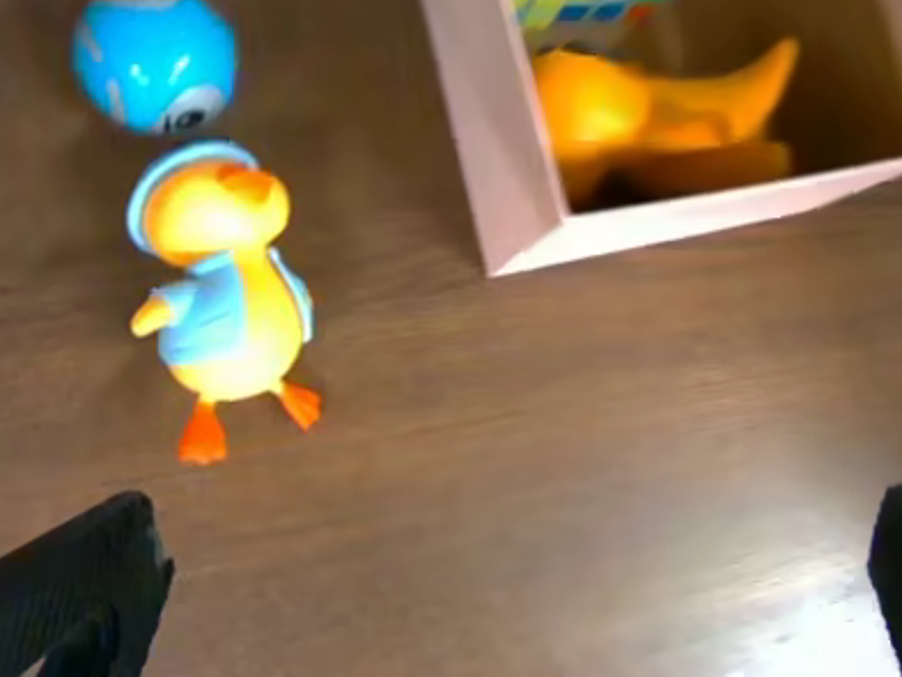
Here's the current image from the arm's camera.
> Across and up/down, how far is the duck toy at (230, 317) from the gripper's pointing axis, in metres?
To line the gripper up with the duck toy at (230, 317) in its own frame, it should move 0.107 metres left and 0.064 metres down.
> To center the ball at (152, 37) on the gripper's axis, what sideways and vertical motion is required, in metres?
The sideways and vertical offset from the gripper's axis to the ball at (152, 37) is 0.140 metres left and 0.027 metres up.
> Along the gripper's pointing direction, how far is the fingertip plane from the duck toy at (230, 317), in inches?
Moving straight along its axis, the tool tip reaches the level of the duck toy at (230, 317) after 6.4 inches.
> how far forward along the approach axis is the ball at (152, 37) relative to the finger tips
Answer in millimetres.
Along where the gripper points, the separation between its tips and the ball at (152, 37) is 216 millimetres.
